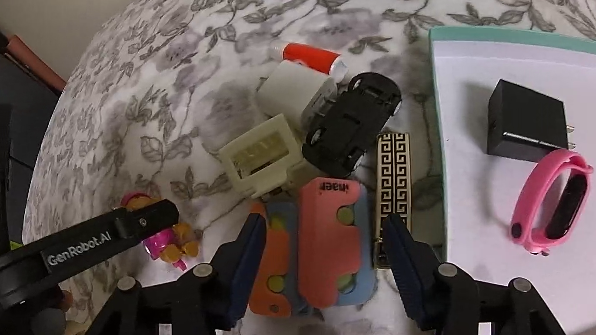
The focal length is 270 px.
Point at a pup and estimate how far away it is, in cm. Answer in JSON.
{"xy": [167, 239], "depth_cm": 15.1}
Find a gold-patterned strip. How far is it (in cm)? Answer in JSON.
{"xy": [393, 183], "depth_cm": 14.7}
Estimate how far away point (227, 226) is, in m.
0.179
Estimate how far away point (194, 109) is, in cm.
23.5
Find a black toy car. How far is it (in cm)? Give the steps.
Pixel: (354, 122)
Opposite edges: (330, 105), (375, 141)
Span in the image = sqrt((375 - 330)^2 + (141 - 105)^2) = 58 px
Physical span: about 3.5 cm
Distance = focal length * physical span / span in the image = 270 * 3.5 / 58 = 16.3 cm
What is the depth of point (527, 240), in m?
0.100
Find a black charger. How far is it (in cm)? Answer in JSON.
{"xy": [525, 128], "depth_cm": 11.7}
